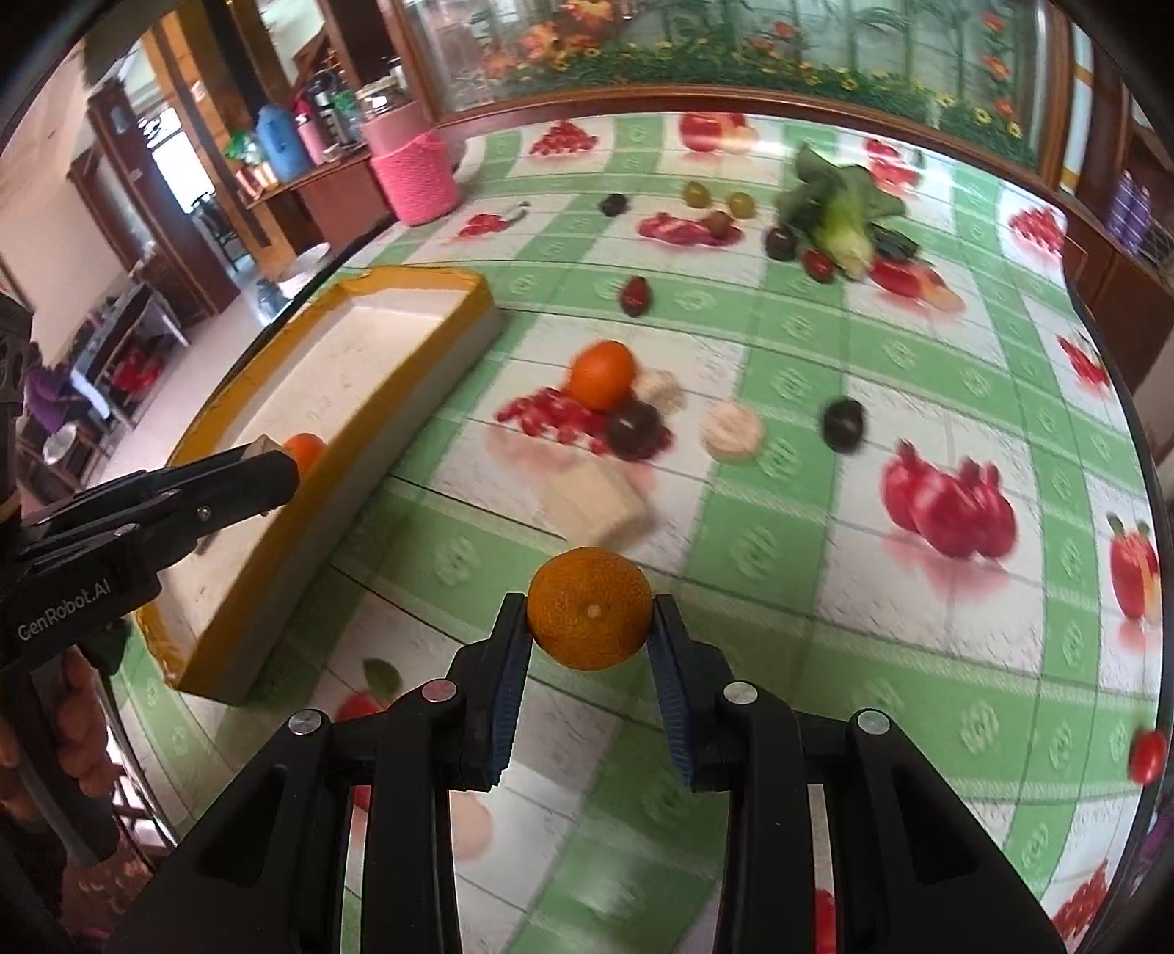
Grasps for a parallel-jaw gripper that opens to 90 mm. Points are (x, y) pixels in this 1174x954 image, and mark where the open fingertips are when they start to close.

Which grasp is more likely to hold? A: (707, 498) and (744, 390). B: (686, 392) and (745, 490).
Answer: A

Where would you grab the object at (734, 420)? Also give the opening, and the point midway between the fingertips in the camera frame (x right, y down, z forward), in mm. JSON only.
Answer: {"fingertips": [[679, 432], [782, 451]], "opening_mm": 49, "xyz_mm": [68, -23, 201]}

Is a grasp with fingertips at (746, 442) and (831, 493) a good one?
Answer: No

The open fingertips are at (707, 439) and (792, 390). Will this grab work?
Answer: No

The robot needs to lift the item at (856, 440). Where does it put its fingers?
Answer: [[798, 411], [879, 454]]

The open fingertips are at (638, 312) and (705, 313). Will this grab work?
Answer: No

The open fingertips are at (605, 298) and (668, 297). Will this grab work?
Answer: Yes

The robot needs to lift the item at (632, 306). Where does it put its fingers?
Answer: [[603, 303], [668, 300]]

